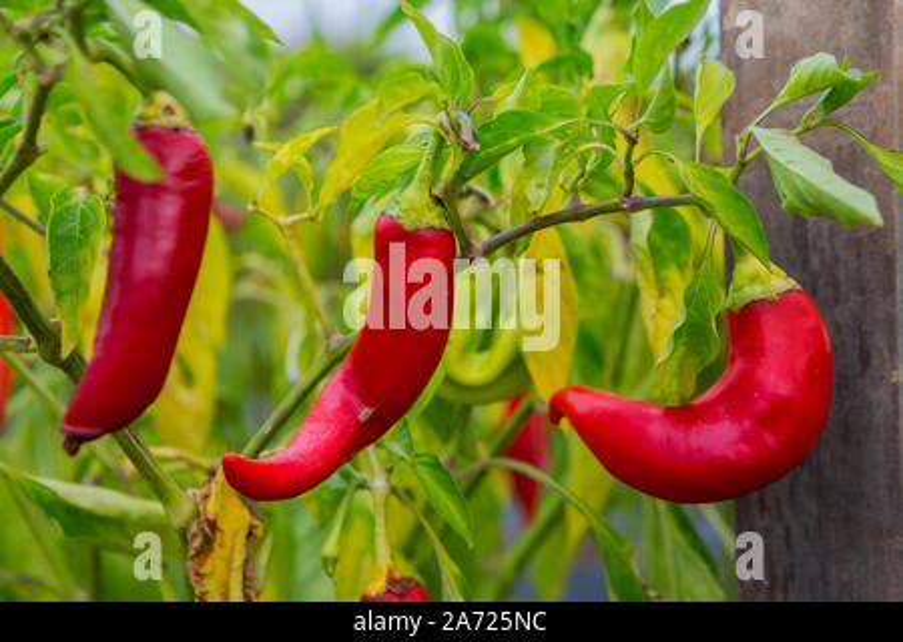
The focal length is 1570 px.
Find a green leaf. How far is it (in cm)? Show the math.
Position in the image: (73, 255)
Endpoints: (67, 354), (77, 189)
Size in pixels = sqrt((77 - 67)^2 + (354 - 189)^2) = 165 px
Actual size: about 6.1 cm
Depth = focal length * actual size / size in pixels = 1570 * 6.1 / 165 = 58.0 cm
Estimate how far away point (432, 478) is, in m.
0.69
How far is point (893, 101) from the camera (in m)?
0.67
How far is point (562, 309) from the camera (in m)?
0.70
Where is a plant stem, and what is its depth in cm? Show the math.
Position in the image: (582, 215)
Endpoints: (480, 243), (695, 197)
Size in pixels = sqrt((695 - 480)^2 + (243 - 197)^2) = 220 px
Actual size: about 8.5 cm
Depth = focal length * actual size / size in pixels = 1570 * 8.5 / 220 = 60.7 cm
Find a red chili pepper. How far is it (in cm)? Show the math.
Position in the image: (143, 285)
Endpoints: (75, 450), (187, 129)
Size in pixels = sqrt((187 - 75)^2 + (450 - 129)^2) = 340 px
Actual size: about 11.7 cm
Depth = focal length * actual size / size in pixels = 1570 * 11.7 / 340 = 54.0 cm
